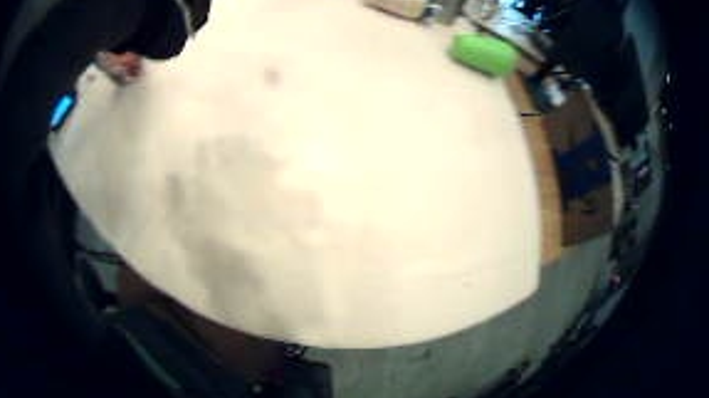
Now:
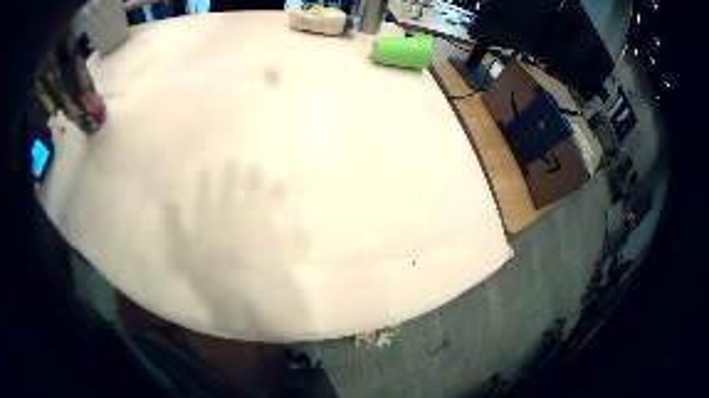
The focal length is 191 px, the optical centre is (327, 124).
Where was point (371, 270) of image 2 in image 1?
[422, 285]
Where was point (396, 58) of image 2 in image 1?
[475, 58]
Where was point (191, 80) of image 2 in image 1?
[250, 42]
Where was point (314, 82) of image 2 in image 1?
[390, 68]
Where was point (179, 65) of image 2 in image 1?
[237, 24]
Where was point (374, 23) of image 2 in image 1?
[449, 15]
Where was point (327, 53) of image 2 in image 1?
[401, 37]
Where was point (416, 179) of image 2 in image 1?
[481, 196]
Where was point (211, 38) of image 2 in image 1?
[273, 2]
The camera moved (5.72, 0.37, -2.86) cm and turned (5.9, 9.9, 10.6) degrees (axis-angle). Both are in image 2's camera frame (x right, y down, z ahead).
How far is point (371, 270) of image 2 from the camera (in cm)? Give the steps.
Match in image 1: (422, 285)
Lens distortion: too large to triangulate
Depth ≈ 17.9 cm
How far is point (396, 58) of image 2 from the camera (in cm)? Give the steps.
Match in image 1: (475, 58)
Lens distortion: too large to triangulate
Depth ≈ 38.4 cm
